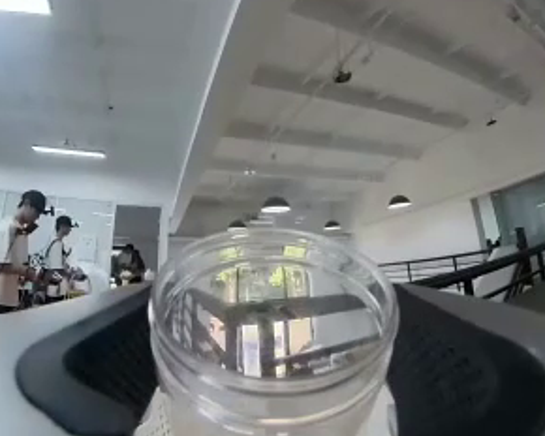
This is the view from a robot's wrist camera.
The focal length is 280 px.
Query: Does the spot at pixel (389, 156) or the spot at pixel (111, 117) sit farther from the camera? Use a full sentence.
Result: Of the pair the spot at pixel (389, 156) and the spot at pixel (111, 117), the one farther out is the spot at pixel (389, 156).
Query: I'd like to know which is nearer the camera: the spot at pixel (183, 72) or the spot at pixel (158, 164). Use a full sentence.
Result: Out of the spot at pixel (183, 72) and the spot at pixel (158, 164), closest to the camera is the spot at pixel (183, 72).
Query: Looking at this photo, what's the depth of the spot at pixel (500, 250)? Measure in meters. No need to be exact. Use a full sentence.
Result: As far as I can tell, the spot at pixel (500, 250) is 4.4 m from the camera.
